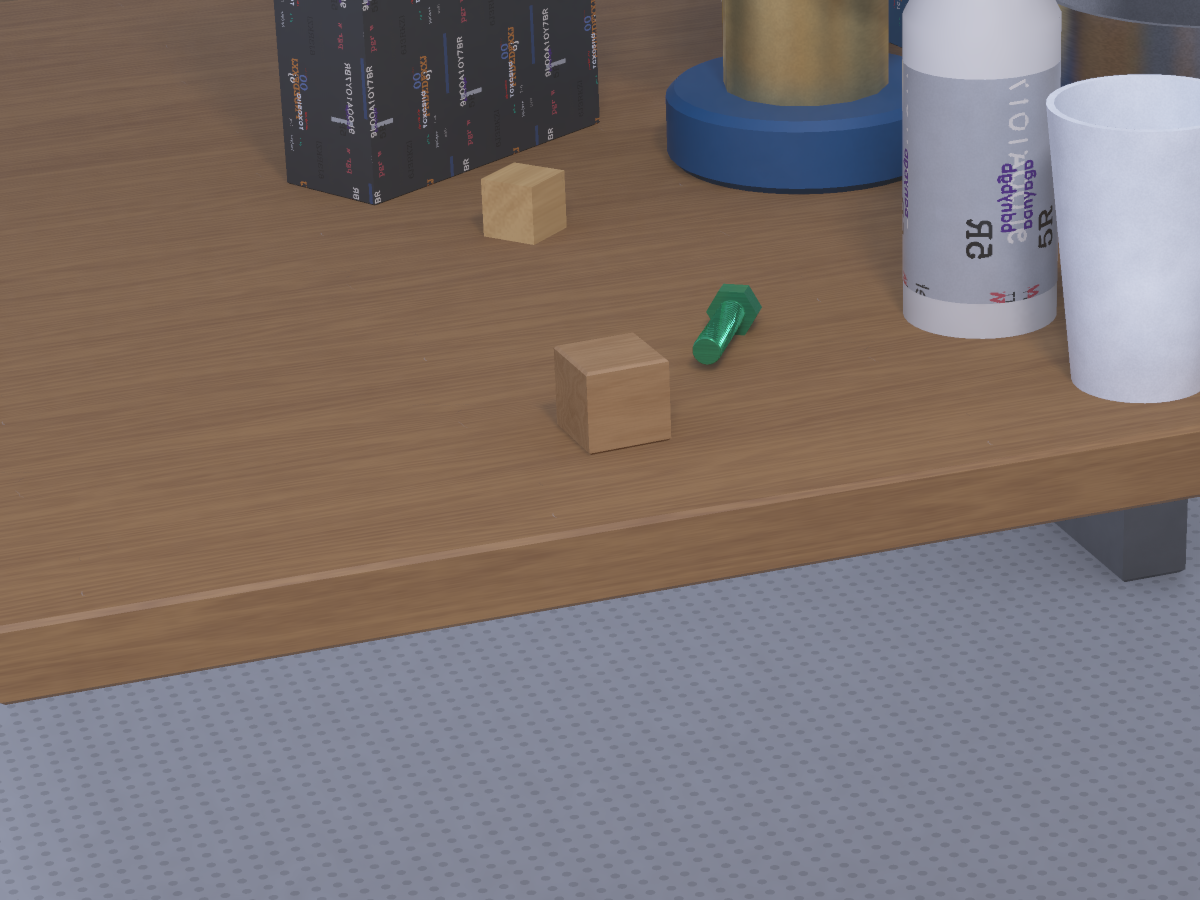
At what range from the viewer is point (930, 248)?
53.81 inches

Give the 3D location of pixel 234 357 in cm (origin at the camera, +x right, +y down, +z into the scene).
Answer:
(-15.0, -3.8, 138.3)

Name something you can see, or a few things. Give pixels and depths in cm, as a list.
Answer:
- cup [1129, 233]: 126.9 cm
- cube [612, 393]: 126.6 cm

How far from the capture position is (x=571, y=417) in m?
1.283

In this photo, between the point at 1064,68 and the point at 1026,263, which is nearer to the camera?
the point at 1026,263

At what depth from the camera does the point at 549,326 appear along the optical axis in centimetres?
140.4

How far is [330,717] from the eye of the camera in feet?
8.835

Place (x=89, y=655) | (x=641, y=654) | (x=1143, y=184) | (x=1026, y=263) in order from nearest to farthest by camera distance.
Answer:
(x=89, y=655), (x=1143, y=184), (x=1026, y=263), (x=641, y=654)

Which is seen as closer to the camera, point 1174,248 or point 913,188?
point 1174,248

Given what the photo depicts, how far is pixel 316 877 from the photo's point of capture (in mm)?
2456

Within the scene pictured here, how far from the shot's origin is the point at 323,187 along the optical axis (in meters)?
1.579

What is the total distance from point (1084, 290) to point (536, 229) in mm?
301

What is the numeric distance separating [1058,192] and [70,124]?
0.606 m

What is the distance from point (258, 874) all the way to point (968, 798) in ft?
1.745

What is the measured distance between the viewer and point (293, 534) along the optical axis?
1.214 metres

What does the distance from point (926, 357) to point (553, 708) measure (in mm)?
1371

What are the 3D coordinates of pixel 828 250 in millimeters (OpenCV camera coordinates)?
(100, -87, 1480)

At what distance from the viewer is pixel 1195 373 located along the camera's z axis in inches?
51.30
